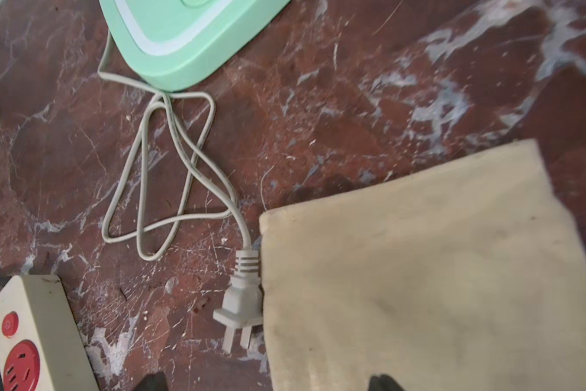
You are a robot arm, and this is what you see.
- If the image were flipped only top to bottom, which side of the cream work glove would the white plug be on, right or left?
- left
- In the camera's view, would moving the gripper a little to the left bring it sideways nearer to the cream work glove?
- no
